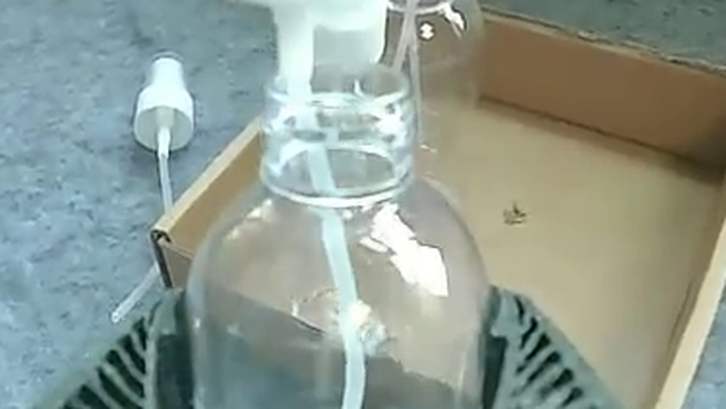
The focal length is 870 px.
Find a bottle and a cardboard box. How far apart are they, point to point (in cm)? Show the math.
Bottle: pixel (335, 301), depth: about 10.5 cm
Cardboard box: pixel (616, 156), depth: about 33.3 cm
Offset across the image: about 10.2 cm
Depth offset = 33.3 - 10.5 = 22.8 cm
Total distance = sqrt(offset across the image^2 + depth offset^2) = sqrt(10.2^2 + 22.8^2) = 25.0 cm
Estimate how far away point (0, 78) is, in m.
0.380
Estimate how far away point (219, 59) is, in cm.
38.8
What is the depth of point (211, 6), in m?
0.420
